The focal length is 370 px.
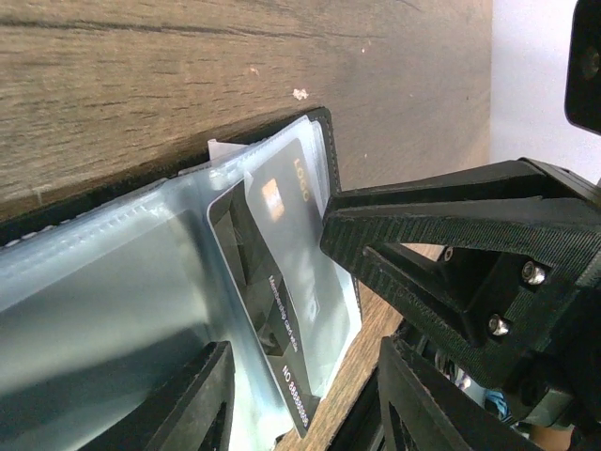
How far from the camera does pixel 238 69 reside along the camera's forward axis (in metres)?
0.108

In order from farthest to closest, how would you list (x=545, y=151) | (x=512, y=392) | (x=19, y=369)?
(x=545, y=151), (x=512, y=392), (x=19, y=369)

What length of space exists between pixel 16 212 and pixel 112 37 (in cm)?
4.1

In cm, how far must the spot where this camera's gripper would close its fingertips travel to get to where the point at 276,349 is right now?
1.7

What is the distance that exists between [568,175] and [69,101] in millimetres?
165

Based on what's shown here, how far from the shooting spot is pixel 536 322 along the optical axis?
0.109m

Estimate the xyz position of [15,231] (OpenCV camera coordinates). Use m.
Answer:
(-0.052, 0.001, 0.065)

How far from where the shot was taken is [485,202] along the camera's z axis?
11.5cm

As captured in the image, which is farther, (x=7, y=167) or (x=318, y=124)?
(x=318, y=124)

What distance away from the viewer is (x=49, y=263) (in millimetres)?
65

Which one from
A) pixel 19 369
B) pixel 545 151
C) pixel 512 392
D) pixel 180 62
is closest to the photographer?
pixel 19 369

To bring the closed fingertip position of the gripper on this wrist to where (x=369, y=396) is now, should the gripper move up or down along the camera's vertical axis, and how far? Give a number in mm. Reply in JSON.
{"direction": "down", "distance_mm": 64}

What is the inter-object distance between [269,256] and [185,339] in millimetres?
32

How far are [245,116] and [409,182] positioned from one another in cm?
6.4

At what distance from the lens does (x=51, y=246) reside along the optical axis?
0.216 feet

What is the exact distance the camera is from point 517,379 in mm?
118

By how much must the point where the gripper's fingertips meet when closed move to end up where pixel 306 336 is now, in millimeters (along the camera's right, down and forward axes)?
(0, 2, 31)

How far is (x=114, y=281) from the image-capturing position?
0.242 ft

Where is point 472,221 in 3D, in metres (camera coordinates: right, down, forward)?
(0.050, -0.002, 0.108)

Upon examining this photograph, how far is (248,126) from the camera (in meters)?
0.114

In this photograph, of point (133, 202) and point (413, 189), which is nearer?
point (133, 202)

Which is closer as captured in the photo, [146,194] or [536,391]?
[146,194]

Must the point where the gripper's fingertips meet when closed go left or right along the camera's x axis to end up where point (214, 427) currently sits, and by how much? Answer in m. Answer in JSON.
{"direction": "left", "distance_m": 0.021}

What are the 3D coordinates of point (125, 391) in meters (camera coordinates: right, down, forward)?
(-0.038, 0.035, 0.078)

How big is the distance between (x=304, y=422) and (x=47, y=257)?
0.094 metres

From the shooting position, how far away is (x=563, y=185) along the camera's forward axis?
0.123m

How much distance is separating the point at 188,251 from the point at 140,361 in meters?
0.026
